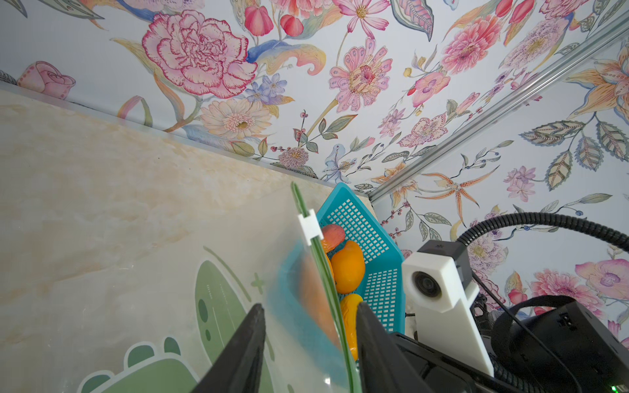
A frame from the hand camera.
- What's the spatial distance between the point at (471, 186) and the point at (363, 78)? [cm] Roughly is fine. Format: JSON
- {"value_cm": 53}
- Give me the range from the camera to the point at (471, 186). [cm] Roughly is fine. Format: JSON
- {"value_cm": 73}
- Say which is nearer to the lens: the point at (178, 51) or the point at (187, 164). Format: JSON
- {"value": "point at (178, 51)"}
- is the point at (326, 189) more distant from the lens than the point at (107, 236)
Format: JSON
- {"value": true}
- Tell me the distance from the viewpoint to the point at (449, 191). [cm] Roughly is fine. Format: JSON
- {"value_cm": 77}
